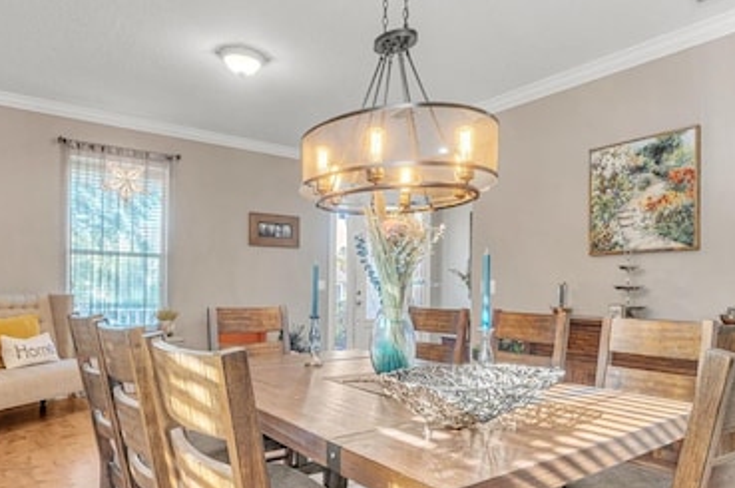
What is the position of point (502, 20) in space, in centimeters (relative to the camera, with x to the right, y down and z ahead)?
(83, -131, 332)

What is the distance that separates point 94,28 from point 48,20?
9.4 inches

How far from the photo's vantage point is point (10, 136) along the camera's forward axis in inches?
197

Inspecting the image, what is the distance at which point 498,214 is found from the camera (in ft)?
14.6

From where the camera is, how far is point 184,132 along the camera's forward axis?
576cm

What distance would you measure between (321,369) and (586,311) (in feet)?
7.66

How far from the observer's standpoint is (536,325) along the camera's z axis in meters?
2.15

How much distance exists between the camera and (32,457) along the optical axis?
135 inches

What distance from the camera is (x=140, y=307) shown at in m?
5.44

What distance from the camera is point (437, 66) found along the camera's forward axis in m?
4.03

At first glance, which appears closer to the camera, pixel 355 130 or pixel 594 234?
pixel 355 130

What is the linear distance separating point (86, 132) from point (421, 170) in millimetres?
4195

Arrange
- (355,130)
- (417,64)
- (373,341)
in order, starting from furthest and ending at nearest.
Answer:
(417,64), (355,130), (373,341)

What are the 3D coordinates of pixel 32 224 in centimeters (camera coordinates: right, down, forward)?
(-283, -14, 504)

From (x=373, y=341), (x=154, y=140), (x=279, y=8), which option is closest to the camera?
(x=373, y=341)

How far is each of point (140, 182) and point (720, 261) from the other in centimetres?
492

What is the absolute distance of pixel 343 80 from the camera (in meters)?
4.38

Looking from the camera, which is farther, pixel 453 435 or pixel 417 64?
pixel 417 64

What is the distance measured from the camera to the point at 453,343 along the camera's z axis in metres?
2.64

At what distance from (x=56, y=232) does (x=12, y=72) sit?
4.36 feet

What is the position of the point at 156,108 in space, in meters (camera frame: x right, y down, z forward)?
(-1.84, -1.17, 5.22)

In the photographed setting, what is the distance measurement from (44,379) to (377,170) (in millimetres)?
3441

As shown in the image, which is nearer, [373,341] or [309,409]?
[309,409]
